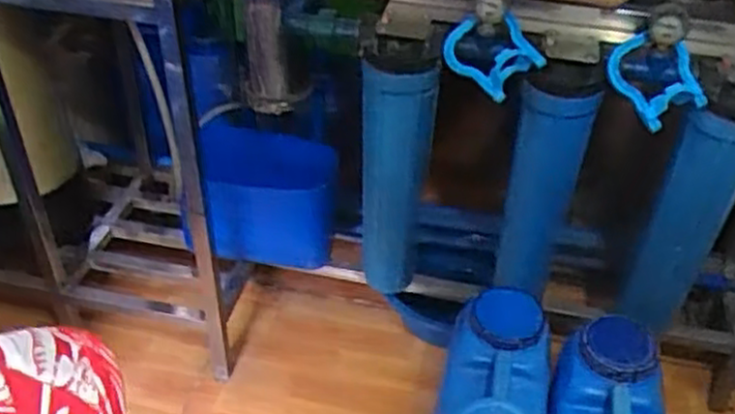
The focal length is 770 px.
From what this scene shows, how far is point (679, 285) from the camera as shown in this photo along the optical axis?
127.2 centimetres

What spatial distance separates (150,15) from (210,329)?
68.4 centimetres

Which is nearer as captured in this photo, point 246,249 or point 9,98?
point 9,98

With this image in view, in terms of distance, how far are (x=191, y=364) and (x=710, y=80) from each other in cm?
114.5

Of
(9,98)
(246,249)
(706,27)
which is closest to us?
(706,27)

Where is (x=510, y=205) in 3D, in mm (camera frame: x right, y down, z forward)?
(245, -2, 1318)

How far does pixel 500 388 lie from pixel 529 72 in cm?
49.3

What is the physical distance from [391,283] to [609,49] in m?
0.655

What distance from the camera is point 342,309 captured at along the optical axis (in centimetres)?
177.5

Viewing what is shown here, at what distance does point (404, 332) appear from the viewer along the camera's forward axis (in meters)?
1.716

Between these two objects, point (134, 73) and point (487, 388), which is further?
point (134, 73)

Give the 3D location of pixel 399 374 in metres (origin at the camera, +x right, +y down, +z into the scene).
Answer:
(0.069, 0.359, 1.643)

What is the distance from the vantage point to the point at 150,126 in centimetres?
194.3

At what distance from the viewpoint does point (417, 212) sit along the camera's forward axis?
5.844ft

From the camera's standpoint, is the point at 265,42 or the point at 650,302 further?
the point at 265,42

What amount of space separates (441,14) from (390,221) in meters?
0.428

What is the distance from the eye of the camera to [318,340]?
1716 millimetres

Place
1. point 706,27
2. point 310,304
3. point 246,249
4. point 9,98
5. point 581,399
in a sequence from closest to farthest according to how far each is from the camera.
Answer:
point 706,27
point 581,399
point 9,98
point 246,249
point 310,304

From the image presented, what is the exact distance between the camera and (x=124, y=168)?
192.8 cm

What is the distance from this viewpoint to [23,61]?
1439 millimetres

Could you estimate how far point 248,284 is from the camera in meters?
1.838

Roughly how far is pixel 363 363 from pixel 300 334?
16.3cm

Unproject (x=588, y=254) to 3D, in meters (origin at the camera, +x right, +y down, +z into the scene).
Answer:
(0.473, 0.102, 1.645)
